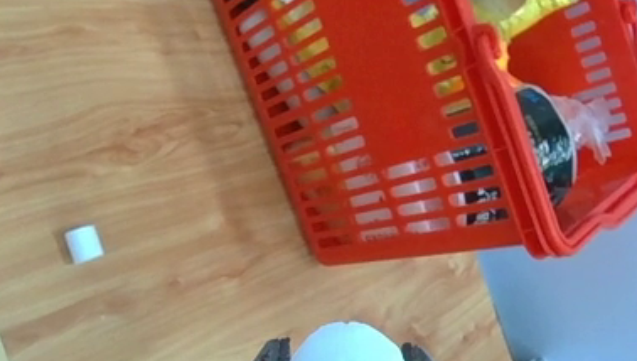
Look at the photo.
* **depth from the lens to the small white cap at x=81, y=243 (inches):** 18.8
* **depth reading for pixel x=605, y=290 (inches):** 32.5
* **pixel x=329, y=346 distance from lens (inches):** 3.9
